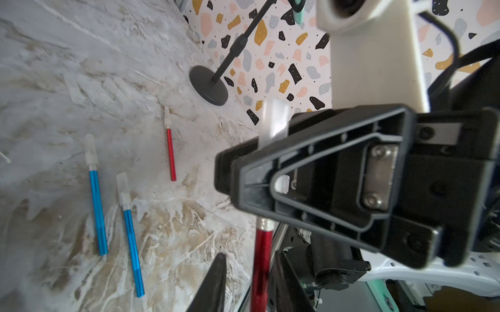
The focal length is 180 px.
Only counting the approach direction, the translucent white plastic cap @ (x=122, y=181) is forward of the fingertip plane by 13 cm.
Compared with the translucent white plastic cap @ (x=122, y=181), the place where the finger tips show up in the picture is lower.
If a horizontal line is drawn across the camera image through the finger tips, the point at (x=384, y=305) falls below it.
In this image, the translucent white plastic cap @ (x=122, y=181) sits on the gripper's left.
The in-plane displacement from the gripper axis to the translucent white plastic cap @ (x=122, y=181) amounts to 16 cm to the left and 4 cm down.
